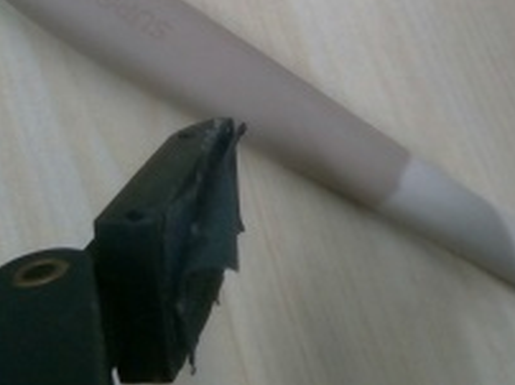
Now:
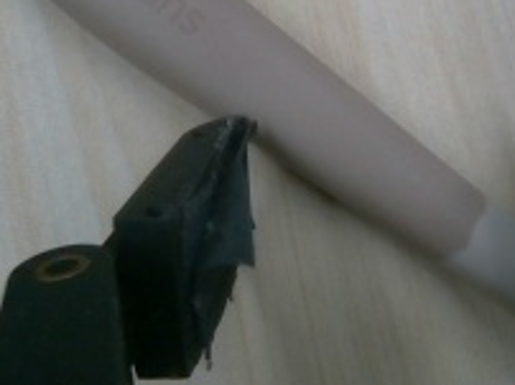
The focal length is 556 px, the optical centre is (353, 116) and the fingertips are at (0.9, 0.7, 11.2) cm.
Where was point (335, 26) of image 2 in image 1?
[278, 31]
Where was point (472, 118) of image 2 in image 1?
[397, 95]
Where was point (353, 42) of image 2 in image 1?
[294, 41]
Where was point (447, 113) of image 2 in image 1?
[376, 93]
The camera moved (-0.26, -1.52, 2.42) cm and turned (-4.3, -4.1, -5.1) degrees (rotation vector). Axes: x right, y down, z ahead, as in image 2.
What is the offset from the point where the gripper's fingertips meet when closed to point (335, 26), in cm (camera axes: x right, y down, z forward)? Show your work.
Same point in image 1: (278, 31)
Lens distortion: small
Corrected for the turn = (278, 31) rotated by (4.3, 4.1, 5.1) degrees = (327, -16)
Disparity in y = -16 − 26 = -42 px
Pixels from centre = -16 − 116 = -132 px
Depth = (focal length × move down − pixels from centre × move ahead) / disparity = (556 × (-1.52) − (-132) × 2.42) / (-42) = (-845.12 − (-319.44)) / (-42) = -525.68 / (-42) = 12.5 cm
Right of the camera = (x − centre x) × depth / focal length = (335 − 353) × 12.5 / 556 = -0.4 cm
Down from the camera = (y − centre y) × depth / focal length = (26 − 116) × 12.5 / 556 = -2.0 cm
Offset = (right, down, depth) − fingertips = (-0.4, -2.0, 12.5) − (0.9, 0.7, 11.2) = (-1.3, -2.7, 1.3) cm
Between the fingers? no
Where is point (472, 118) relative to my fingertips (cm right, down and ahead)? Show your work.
Same point in image 1: (397, 95)
Lens distortion: small
Corrected for the turn = (397, 95) rotated by (4.3, 4.1, 5.1) degrees = (441, 59)
Disparity in y = 59 − 118 = -59 px
Pixels from centre = 59 − 116 = -57 px
Depth = (focal length × move down − pixels from centre × move ahead) / disparity = (556 × (-1.52) − (-57) × 2.42) / (-59) = (-845.12 − (-137.94)) / (-59) = -707.18 / (-59) = 12.0 cm
Right of the camera = (x − centre x) × depth / focal length = (472 − 353) × 12.0 / 556 = 2.6 cm
Down from the camera = (y − centre y) × depth / focal length = (118 − 116) × 12.0 / 556 = 0.0 cm
Offset = (right, down, depth) − fingertips = (2.6, 0.0, 12.0) − (0.9, 0.7, 11.2) = (1.7, -0.7, 0.8) cm
Between the fingers? maybe
